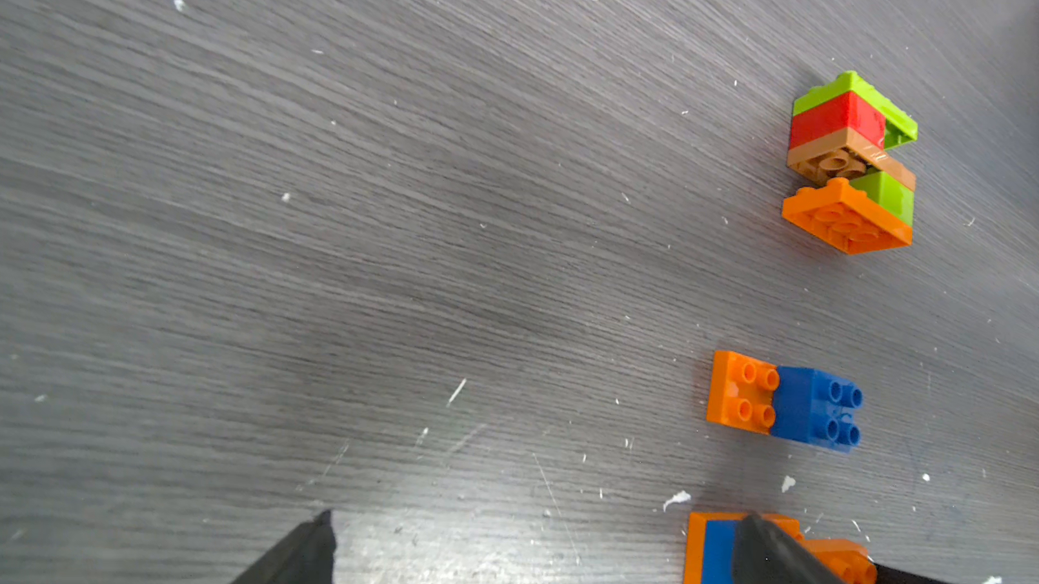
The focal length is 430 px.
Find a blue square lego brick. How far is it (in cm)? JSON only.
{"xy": [819, 402], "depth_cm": 19.5}
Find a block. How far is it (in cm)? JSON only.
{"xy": [745, 377], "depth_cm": 19.9}
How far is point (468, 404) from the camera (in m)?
0.155
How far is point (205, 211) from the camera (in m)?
0.125
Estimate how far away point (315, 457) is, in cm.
13.3
